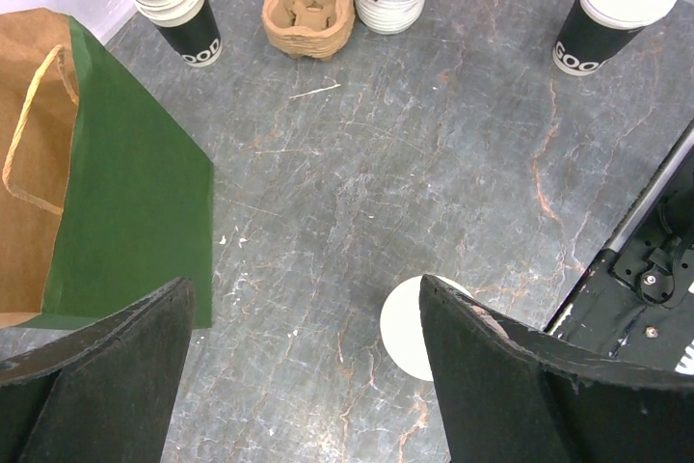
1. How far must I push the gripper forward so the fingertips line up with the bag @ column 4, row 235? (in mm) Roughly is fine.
138 mm.
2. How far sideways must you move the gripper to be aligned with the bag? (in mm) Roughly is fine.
Left by 252 mm.
